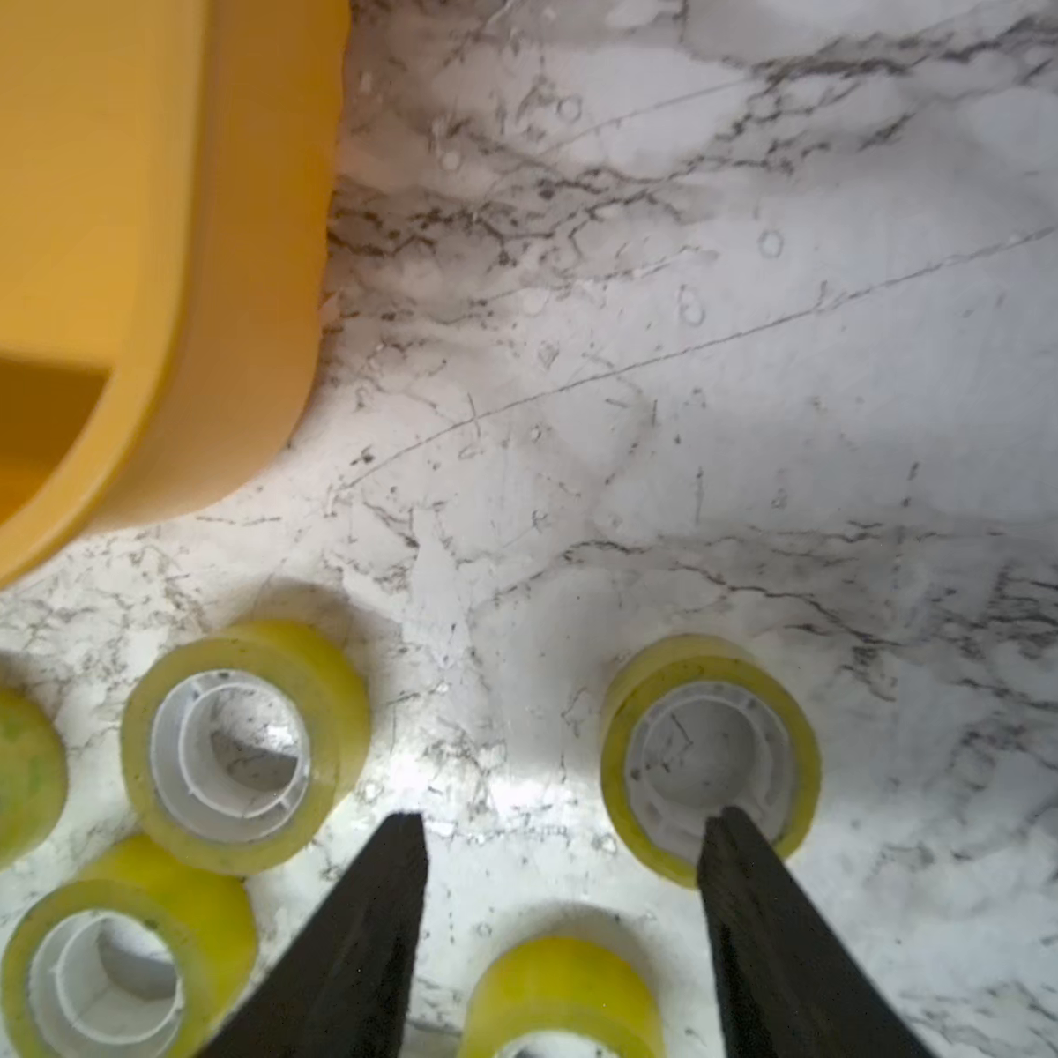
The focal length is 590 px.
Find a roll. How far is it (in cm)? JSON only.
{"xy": [249, 707], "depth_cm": 14.5}
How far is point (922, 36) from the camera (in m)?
0.132
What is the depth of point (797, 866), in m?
0.140
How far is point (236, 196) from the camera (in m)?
0.086
